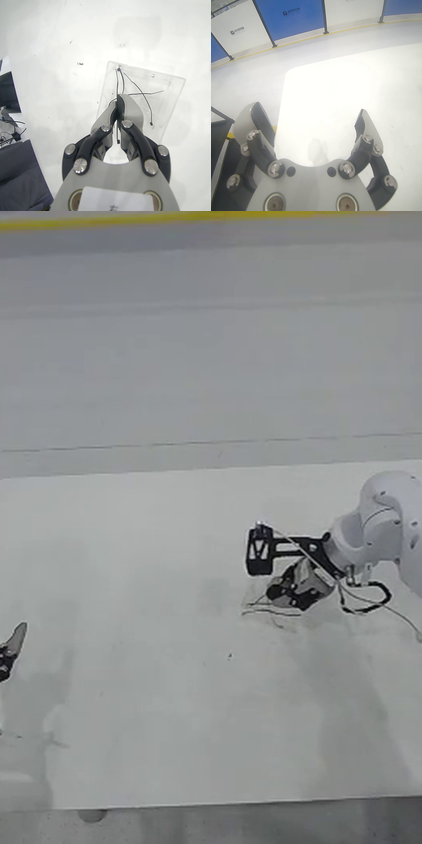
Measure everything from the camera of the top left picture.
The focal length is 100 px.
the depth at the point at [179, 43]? Roughly 11.8 centimeters.
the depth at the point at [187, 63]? Roughly 12.0 centimeters.
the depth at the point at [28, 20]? Roughly 19.3 centimeters.
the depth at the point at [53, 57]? Roughly 19.2 centimeters.
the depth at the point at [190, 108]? Roughly 13.2 centimeters.
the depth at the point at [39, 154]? Roughly 28.4 centimeters.
